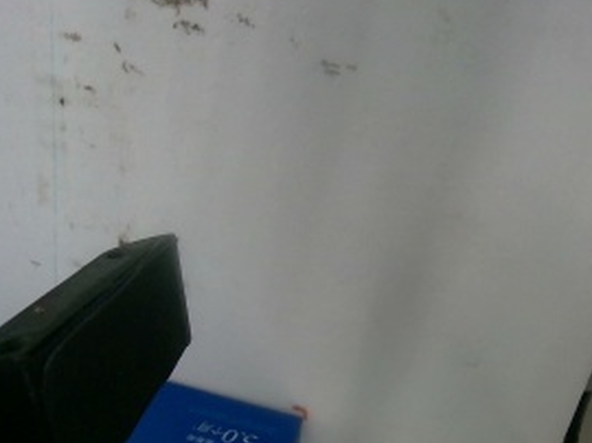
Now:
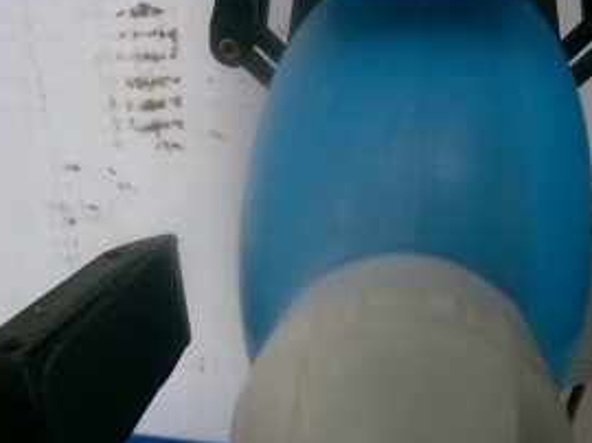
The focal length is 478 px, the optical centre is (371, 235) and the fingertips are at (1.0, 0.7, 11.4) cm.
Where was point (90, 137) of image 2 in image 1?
[99, 2]
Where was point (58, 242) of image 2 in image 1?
[43, 123]
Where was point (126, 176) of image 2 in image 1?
[132, 56]
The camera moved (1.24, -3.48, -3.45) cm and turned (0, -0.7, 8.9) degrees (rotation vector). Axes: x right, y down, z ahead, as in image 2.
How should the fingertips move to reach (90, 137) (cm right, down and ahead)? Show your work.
Same point in image 1: (99, 2)
Lens distortion: small
With the camera's turn undone = (99, 2) rotated by (0, 0.7, -8.9) degrees = (74, 48)
Disparity in y = 48 − 137 = -89 px
Pixels from centre = 48 − 235 = -187 px
Depth = (focal length × move down − pixels from centre × move ahead) / disparity = (478 × (-3.48) − (-187) × (-3.45)) / (-89) = (-1663.44 − 645.15) / (-89) = -2308.59 / (-89) = 25.9 cm
Right of the camera ≈ -15.4 cm
Down from the camera ≈ -5.4 cm
Offset = (right, down, depth) − fingertips = (-15.4, -5.4, 25.9) − (1.0, 0.7, 11.4) = (-16.4, -6.1, 14.5) cm
Would the fingertips close on that exact spot? no
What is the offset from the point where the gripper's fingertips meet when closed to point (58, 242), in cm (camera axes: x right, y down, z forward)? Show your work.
Same point in image 1: (43, 123)
Lens distortion: small
With the camera's turn undone = (43, 123) rotated by (0, 0.7, -8.9) degrees = (38, 175)
Disparity in y = 175 − 242 = -67 px
Pixels from centre = 175 − 235 = -60 px
Depth = (focal length × move down − pixels from centre × move ahead) / disparity = (478 × (-3.48) − (-60) × (-3.45)) / (-67) = (-1663.44 − 207) / (-67) = -1870.44 / (-67) = 27.9 cm
Right of the camera ≈ -18.5 cm
Down from the camera ≈ 0.4 cm
Offset = (right, down, depth) − fingertips = (-18.5, 0.4, 27.9) − (1.0, 0.7, 11.4) = (-19.5, -0.3, 16.5) cm
Would the fingertips close on that exact spot? no
